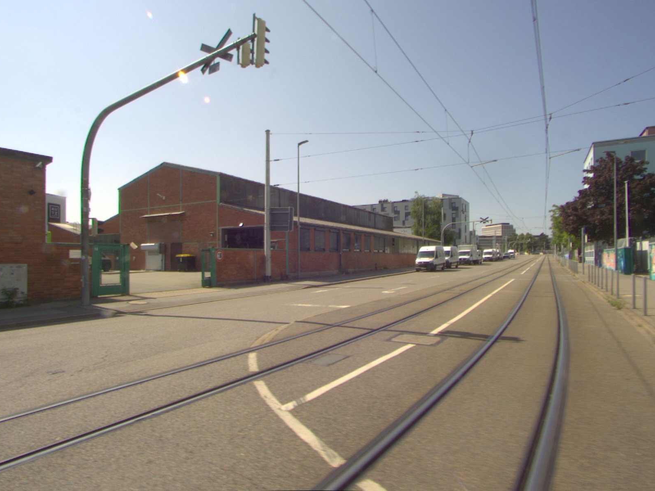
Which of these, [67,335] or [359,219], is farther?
[359,219]

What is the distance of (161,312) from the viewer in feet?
41.9

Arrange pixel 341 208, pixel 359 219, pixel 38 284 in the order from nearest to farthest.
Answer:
pixel 38 284 → pixel 341 208 → pixel 359 219

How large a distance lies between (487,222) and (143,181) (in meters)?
46.0

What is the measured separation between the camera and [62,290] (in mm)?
14426

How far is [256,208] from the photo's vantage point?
34.5 m

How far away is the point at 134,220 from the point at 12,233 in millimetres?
23236

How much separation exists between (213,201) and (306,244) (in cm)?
801

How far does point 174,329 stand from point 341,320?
12.7 feet

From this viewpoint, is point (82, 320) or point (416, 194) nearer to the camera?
point (82, 320)

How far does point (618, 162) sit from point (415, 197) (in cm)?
3633

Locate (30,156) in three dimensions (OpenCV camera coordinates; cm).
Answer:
(-1035, -297, 1359)

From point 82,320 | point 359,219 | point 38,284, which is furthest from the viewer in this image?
point 359,219

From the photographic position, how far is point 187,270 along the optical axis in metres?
31.1

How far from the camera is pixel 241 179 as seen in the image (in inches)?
1281

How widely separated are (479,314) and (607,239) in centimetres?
3756

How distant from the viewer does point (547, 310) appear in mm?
11512

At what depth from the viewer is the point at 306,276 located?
29563 millimetres

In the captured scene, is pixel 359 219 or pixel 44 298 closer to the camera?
pixel 44 298

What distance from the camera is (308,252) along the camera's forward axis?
98.4ft

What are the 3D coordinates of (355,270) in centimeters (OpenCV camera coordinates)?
(261, 221, 3731)

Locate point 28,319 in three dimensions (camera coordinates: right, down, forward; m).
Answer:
(-8.23, 1.95, 10.67)

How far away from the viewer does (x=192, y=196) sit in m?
32.0
